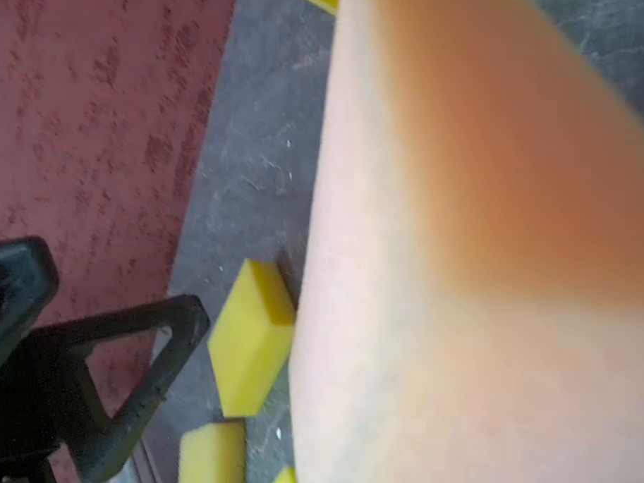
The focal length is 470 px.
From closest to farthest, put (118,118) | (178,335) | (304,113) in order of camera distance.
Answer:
(178,335) → (304,113) → (118,118)

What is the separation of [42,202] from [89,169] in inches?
2.43

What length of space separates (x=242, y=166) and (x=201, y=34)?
0.255 metres

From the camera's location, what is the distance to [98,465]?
193 mm

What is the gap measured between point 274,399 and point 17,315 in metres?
0.246

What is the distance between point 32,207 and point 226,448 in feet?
1.290

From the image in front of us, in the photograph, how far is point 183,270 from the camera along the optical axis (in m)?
0.580

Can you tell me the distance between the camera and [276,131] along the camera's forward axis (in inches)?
16.75

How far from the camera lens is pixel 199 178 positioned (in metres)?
0.590

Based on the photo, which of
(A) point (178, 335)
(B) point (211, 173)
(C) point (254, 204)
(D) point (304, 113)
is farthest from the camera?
(B) point (211, 173)

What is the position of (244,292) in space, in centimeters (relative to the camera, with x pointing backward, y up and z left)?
(-35.7, -3.6, 5.6)

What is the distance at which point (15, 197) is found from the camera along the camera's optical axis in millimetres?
582

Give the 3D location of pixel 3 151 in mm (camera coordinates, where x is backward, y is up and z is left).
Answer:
(-569, 92, 350)

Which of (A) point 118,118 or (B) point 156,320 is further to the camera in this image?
(A) point 118,118

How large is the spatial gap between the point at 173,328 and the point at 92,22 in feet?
1.684

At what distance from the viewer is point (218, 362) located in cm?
37.6

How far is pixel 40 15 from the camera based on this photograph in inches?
22.14

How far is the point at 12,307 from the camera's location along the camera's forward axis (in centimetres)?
12.3

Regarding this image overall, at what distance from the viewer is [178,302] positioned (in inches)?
7.81

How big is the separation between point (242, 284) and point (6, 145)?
377 mm

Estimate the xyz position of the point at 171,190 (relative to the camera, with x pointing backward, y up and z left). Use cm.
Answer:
(-66.3, 6.3, 19.7)

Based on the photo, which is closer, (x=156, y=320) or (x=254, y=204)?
(x=156, y=320)

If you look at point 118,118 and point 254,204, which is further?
point 118,118
